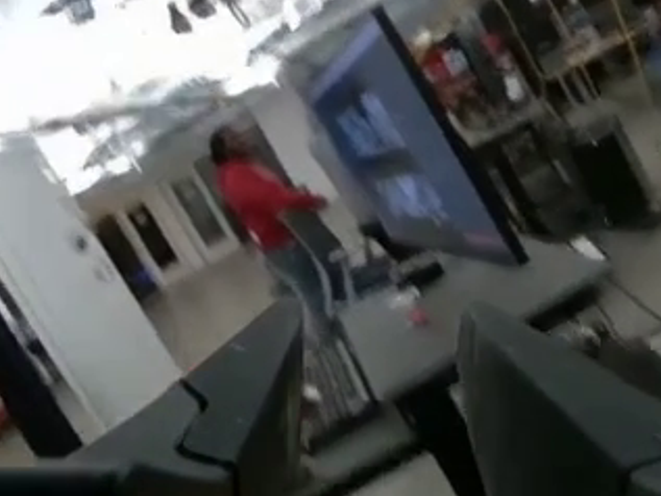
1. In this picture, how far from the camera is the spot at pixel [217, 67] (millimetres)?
4821
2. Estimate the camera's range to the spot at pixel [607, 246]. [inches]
149.5
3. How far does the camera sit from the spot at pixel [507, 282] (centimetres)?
130.2
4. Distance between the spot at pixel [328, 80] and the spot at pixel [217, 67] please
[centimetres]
375.7
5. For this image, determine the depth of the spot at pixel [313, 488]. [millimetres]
1145
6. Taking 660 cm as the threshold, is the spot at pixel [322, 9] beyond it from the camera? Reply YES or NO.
NO
